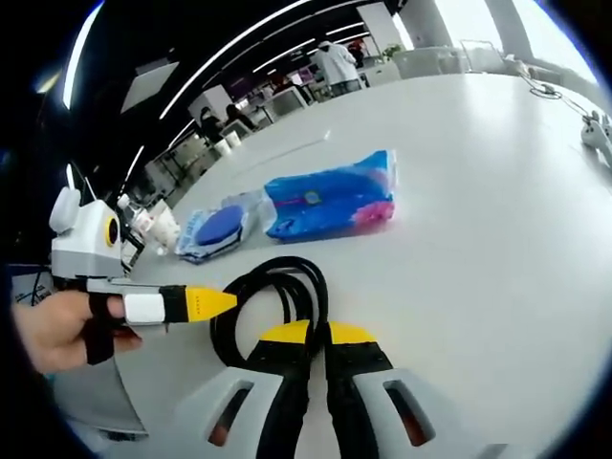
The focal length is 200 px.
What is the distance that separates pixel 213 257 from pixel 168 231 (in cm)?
15.3

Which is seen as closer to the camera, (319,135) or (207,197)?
(319,135)

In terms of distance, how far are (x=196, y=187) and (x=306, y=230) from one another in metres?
0.75

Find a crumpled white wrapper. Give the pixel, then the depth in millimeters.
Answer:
(165, 221), 304 millimeters

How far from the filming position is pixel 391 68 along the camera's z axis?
1.98 meters

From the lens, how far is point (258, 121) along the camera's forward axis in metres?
3.12

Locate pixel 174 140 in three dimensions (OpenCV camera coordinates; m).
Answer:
(-3.536, -2.339, 3.740)

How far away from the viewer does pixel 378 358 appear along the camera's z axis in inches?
2.60

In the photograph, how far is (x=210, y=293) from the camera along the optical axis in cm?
13.7

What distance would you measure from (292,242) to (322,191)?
0.195 feet

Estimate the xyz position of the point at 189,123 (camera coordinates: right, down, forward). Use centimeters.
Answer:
(-319.7, -278.6, 383.3)

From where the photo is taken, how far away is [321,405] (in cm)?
8.6

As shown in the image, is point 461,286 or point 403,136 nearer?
point 461,286

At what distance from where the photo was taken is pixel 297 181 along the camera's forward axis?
20.2 centimetres

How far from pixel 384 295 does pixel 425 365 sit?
2.13 inches

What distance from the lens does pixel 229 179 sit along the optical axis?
51.3cm

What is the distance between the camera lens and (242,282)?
0.584ft
